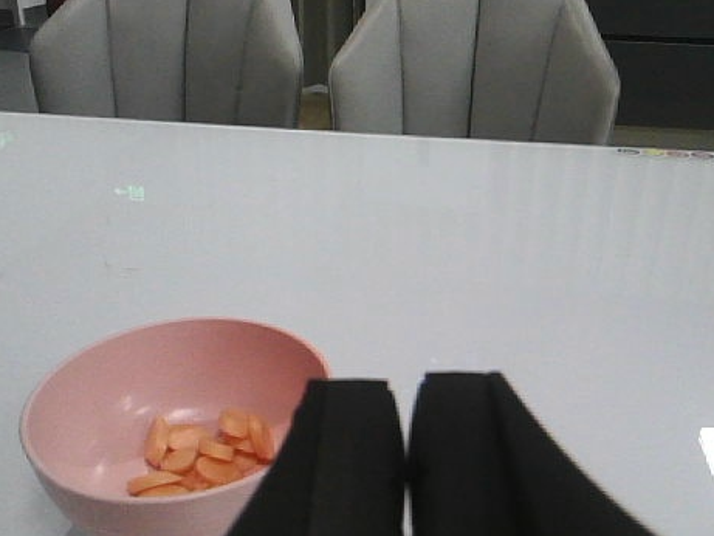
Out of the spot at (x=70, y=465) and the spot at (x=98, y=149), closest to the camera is the spot at (x=70, y=465).
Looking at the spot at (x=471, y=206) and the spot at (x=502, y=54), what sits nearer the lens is the spot at (x=471, y=206).
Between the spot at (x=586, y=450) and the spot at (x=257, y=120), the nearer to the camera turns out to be the spot at (x=586, y=450).
